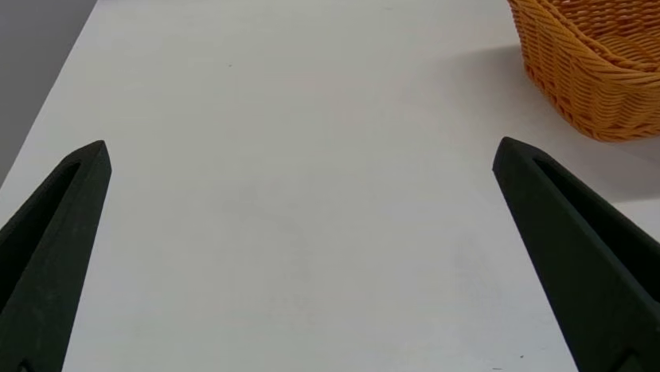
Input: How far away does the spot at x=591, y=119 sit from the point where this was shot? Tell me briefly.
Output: Looks like 40.3 cm.
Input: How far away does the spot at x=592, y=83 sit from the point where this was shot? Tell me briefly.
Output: Looks like 36.9 cm.
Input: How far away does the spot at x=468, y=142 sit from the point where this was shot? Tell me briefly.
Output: Looks like 43.0 cm.
